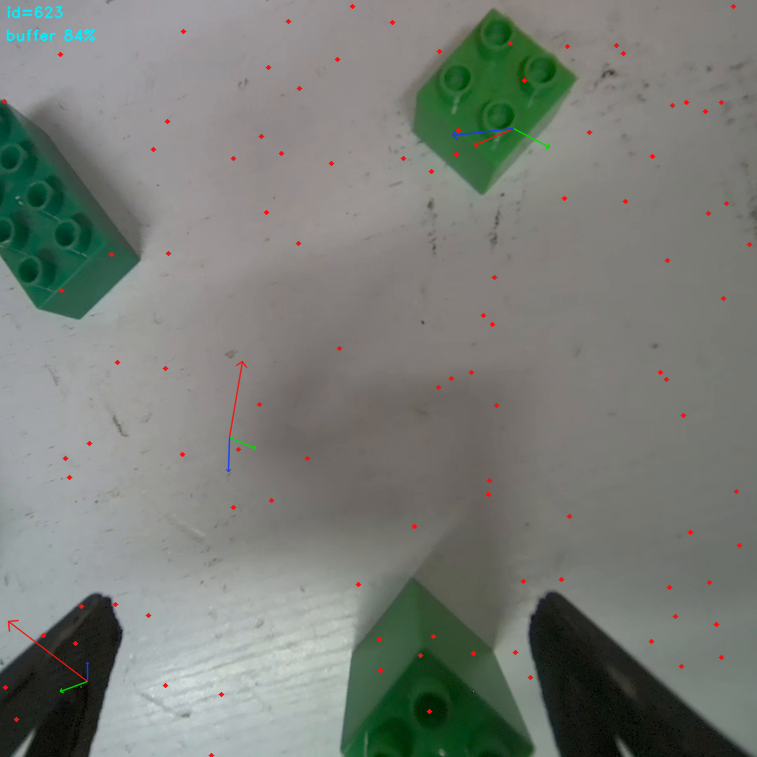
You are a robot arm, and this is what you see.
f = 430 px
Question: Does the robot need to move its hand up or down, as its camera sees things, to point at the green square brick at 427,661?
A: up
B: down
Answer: B

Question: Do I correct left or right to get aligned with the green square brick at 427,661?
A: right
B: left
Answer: A

